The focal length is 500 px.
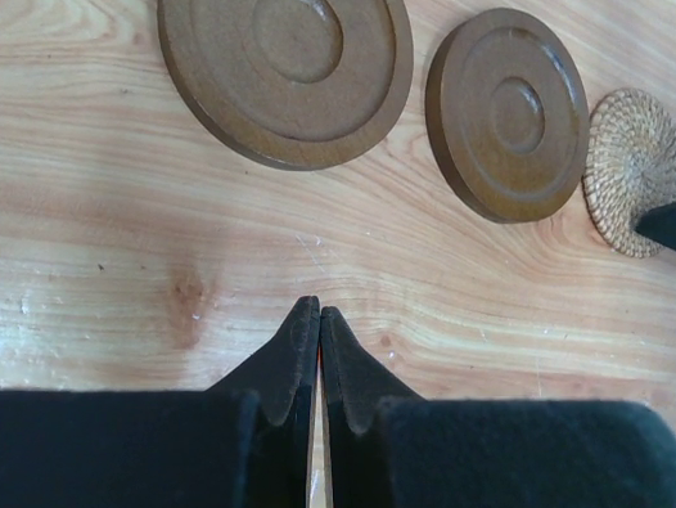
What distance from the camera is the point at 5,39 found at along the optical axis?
0.16 meters

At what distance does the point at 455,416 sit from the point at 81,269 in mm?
165

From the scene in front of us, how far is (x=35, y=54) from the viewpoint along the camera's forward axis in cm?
16.1

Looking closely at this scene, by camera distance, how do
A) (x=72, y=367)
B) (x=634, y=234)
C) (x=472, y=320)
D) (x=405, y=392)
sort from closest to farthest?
(x=405, y=392), (x=72, y=367), (x=472, y=320), (x=634, y=234)

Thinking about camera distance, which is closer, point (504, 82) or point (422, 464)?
point (422, 464)

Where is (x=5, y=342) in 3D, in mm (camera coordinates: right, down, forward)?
(-107, 29, 156)

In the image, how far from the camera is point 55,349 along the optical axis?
0.537ft

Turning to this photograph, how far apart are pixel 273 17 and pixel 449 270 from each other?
140 millimetres

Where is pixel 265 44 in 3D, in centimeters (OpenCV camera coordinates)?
(-2.9, -8.3, 19.6)

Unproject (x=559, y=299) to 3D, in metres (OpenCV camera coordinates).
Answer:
(0.126, 0.026, 0.289)

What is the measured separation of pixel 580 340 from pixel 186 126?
248mm

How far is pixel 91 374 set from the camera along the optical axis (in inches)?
6.65

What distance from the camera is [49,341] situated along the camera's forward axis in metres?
0.16

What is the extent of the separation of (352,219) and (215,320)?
0.07 meters

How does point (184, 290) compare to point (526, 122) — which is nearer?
point (184, 290)

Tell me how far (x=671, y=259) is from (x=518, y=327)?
15.4 cm

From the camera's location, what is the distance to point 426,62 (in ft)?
0.80

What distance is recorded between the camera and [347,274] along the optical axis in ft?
0.72

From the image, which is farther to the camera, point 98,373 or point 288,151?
point 288,151

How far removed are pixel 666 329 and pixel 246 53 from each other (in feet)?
1.06

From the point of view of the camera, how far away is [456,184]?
0.24 m

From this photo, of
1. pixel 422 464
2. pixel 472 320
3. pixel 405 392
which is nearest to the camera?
pixel 422 464

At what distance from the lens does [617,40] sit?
1.047ft
